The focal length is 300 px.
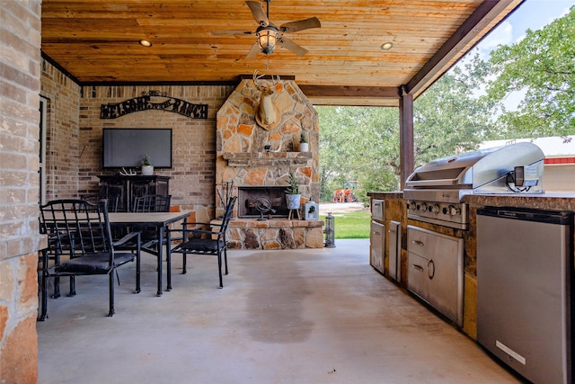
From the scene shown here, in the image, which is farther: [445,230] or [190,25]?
[190,25]

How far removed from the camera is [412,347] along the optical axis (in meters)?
1.80

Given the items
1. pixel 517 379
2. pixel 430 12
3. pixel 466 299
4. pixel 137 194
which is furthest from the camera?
pixel 137 194

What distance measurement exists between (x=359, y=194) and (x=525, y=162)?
7.20m

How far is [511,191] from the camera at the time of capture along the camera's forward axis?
6.65 ft

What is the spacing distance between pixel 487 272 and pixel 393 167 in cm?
731

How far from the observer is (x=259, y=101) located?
509 cm

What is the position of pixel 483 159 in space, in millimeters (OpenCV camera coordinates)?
(1328, -219, 2014)

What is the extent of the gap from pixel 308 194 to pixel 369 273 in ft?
6.74

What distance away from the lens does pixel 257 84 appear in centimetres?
471

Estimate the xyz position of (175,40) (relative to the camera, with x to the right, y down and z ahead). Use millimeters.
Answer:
(-1570, -2131, 4180)

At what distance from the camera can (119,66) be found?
4.85 metres

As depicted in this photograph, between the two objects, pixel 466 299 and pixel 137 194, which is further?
pixel 137 194

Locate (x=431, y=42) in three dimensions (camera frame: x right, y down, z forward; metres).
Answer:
(2.05, -2.12, 4.22)

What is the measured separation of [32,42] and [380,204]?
3111mm

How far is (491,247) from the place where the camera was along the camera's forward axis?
1.64 m

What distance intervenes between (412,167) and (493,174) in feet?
10.8

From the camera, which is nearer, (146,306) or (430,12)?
(146,306)

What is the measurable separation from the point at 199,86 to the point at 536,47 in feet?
19.0

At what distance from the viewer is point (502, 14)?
3566 millimetres

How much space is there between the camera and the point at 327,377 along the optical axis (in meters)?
1.51

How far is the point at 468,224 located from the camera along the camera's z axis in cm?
189

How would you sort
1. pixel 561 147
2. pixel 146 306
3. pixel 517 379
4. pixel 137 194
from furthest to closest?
pixel 561 147
pixel 137 194
pixel 146 306
pixel 517 379
